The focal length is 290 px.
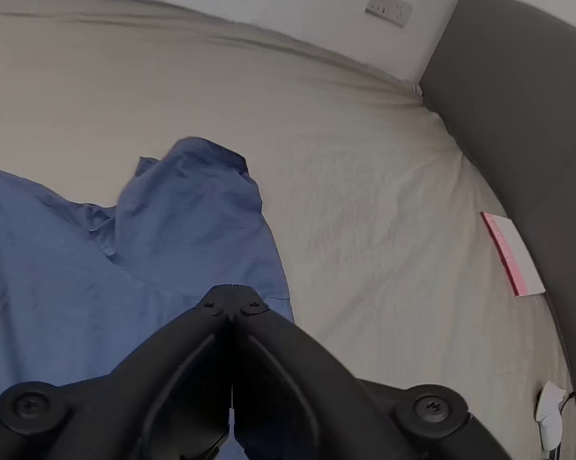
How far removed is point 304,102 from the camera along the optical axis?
23.32 inches

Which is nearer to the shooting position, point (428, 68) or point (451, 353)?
point (451, 353)

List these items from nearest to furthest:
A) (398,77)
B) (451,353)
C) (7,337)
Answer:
(7,337) < (451,353) < (398,77)

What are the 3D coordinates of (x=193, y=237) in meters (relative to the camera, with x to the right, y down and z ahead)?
(-0.097, 0.010, 0.292)

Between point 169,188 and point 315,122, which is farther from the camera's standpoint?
point 315,122

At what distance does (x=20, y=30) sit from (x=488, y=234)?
48.96 inches

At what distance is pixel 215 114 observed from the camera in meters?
0.452

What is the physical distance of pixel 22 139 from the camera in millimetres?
265

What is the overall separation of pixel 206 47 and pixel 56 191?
1.860 feet

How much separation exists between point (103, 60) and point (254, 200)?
45.8 cm

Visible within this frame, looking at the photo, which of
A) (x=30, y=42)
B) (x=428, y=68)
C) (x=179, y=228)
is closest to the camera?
(x=179, y=228)

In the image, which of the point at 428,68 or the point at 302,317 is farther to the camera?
the point at 428,68

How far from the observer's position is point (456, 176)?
64.8 centimetres

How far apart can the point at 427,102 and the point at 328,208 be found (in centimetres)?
86.9

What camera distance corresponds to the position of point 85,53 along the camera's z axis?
0.431 metres

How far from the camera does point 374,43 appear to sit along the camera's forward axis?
0.945m

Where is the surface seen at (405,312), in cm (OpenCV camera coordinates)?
(14.9, 10.7, 34.9)

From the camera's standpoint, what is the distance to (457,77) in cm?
82.2

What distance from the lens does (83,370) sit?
18.0 centimetres

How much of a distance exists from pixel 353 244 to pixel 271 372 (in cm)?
32.3

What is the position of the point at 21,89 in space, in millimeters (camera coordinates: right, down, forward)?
(-453, -219, 306)

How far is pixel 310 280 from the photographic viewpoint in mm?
327

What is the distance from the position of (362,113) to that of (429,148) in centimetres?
20.3
